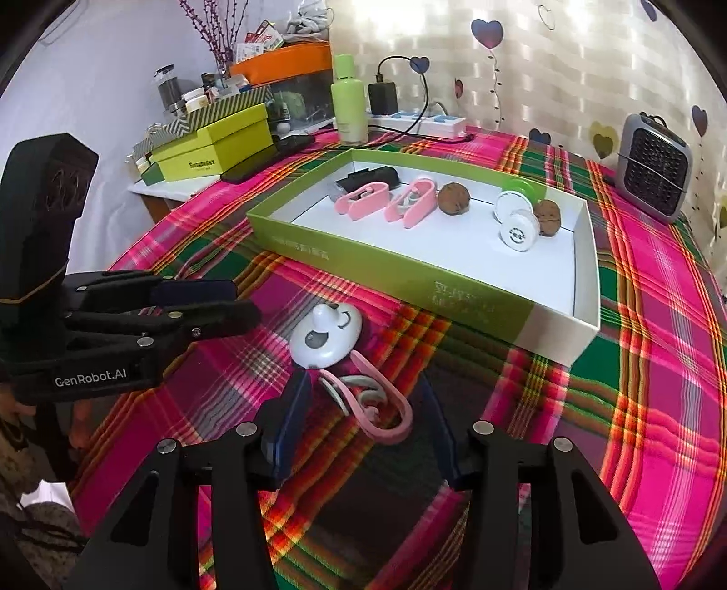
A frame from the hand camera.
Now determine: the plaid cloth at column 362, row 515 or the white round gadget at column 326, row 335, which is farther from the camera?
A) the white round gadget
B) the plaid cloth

A

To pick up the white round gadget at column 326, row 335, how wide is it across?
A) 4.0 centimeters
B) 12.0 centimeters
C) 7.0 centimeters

A

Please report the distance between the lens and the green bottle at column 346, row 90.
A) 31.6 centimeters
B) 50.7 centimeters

A

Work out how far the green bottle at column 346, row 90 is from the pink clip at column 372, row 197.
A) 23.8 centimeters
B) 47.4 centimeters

A

